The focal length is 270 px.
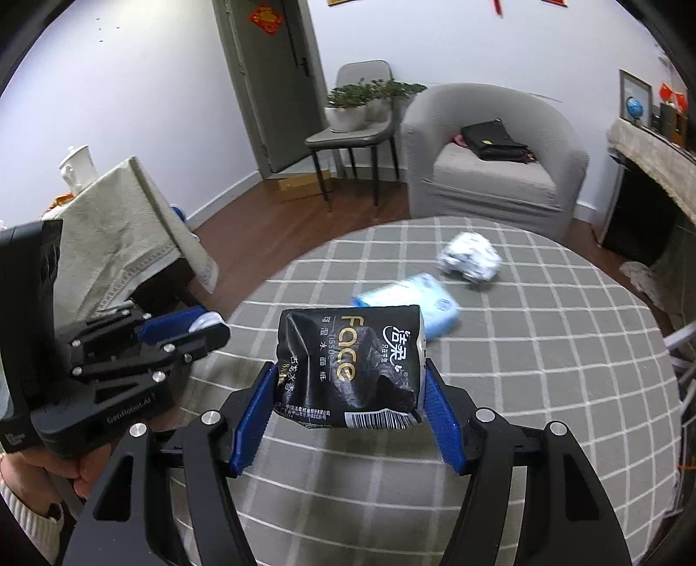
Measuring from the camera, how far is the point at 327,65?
4.005 ft

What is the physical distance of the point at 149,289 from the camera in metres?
1.04

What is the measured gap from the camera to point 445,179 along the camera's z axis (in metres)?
0.87

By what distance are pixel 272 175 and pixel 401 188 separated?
4.281 ft

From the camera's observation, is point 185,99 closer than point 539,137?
No

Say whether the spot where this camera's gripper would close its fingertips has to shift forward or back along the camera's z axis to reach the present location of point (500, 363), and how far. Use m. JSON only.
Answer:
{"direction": "forward", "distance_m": 0.048}

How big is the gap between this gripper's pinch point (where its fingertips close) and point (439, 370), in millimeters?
91

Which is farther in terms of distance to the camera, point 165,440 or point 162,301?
point 162,301

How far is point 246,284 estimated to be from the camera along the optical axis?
1.15 meters

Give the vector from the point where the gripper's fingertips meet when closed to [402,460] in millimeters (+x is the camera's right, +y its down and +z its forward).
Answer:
(34, 71, 16)

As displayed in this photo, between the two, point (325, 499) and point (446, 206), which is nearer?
point (325, 499)

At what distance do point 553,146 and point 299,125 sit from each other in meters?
2.33

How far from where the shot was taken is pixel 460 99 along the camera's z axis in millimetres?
955

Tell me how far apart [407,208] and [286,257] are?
27.16 inches

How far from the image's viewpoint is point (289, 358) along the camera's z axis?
117 millimetres

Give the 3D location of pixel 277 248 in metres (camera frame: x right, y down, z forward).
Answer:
(-0.356, -0.229, 1.314)

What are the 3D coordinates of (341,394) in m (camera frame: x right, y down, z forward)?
(-0.002, 0.041, 0.104)

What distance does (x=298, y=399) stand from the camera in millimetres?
106

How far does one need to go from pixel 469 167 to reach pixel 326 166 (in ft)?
4.94

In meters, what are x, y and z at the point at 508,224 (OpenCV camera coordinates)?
(0.611, -0.264, 0.860)

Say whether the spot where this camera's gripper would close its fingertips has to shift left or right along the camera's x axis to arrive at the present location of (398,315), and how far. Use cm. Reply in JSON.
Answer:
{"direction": "right", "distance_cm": 2.1}

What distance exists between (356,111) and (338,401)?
1384 millimetres

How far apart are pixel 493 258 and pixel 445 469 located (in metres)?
0.18

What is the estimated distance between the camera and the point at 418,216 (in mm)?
1061

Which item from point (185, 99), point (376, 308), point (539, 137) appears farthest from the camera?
point (185, 99)

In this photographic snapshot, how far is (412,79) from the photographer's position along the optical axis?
3.583 feet

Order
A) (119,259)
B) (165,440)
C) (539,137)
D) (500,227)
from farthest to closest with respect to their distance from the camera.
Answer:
(539,137), (119,259), (500,227), (165,440)
